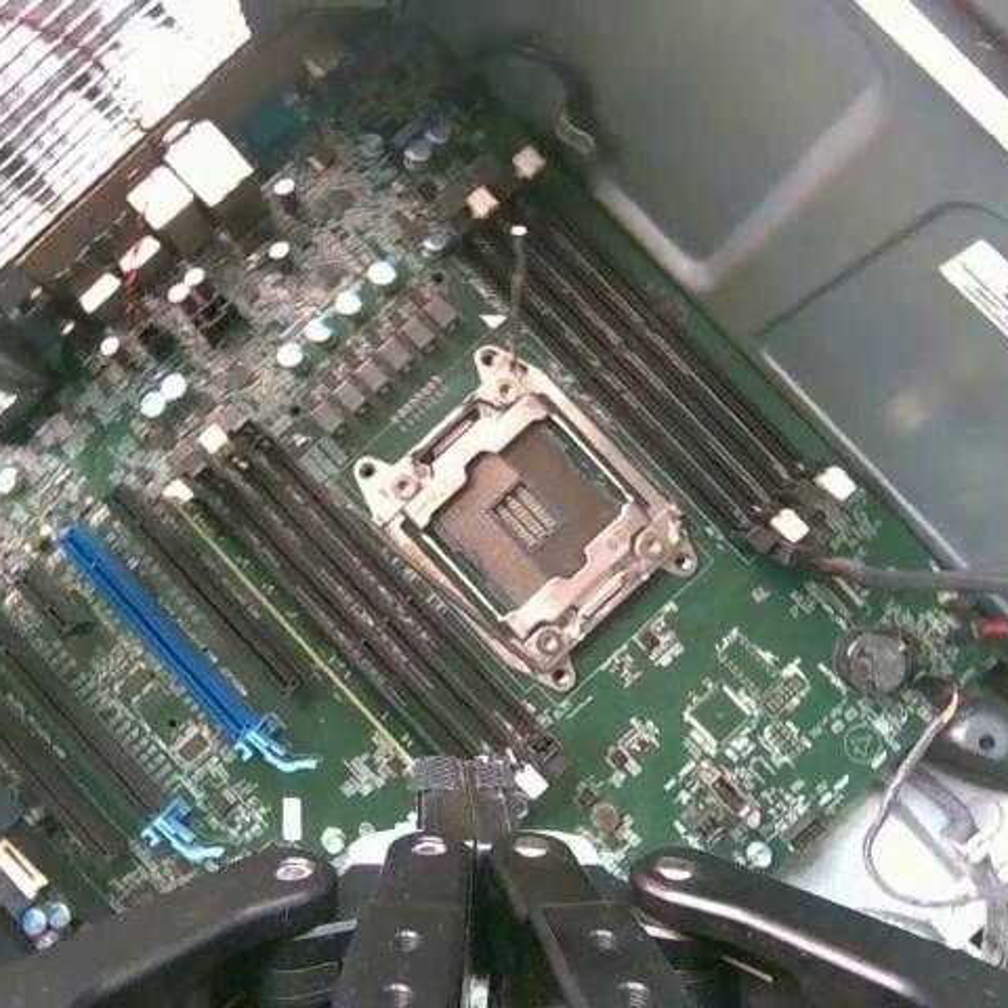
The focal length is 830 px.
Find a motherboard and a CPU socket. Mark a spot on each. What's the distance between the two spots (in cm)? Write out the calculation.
Motherboard: at (408, 481), depth ≈ 27.3 cm
CPU socket: at (519, 509), depth ≈ 27.7 cm
Difference in the image plane ≈ 3.8 cm
Depth difference = 27.7 − 27.3 = 0.4 cm
Total distance = √(difference in the image plane² + depth difference²) = √(3.8² + 0.4²) = 3.8 cm
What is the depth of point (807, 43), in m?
0.17
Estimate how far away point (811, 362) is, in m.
0.25
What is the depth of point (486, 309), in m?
0.28
